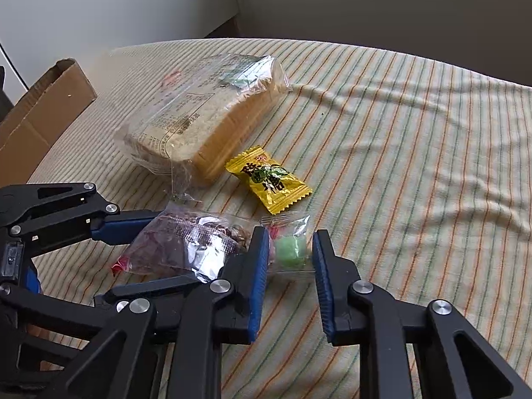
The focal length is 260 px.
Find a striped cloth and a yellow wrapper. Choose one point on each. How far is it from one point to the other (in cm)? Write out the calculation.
Striped cloth: at (477, 191), depth: about 12.7 cm
Yellow wrapper: at (275, 186), depth: about 14.7 cm
Offset in the image plane: about 12.0 cm
Depth offset = 14.7 - 12.7 = 2.0 cm
Total distance = sqrt(offset in the image plane^2 + depth offset^2) = sqrt(12.0^2 + 2.0^2) = 12.2 cm
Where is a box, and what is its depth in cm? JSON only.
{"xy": [66, 101], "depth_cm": 24.4}
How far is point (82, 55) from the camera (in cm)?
36.3
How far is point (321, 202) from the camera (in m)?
0.144
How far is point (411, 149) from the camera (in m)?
0.154
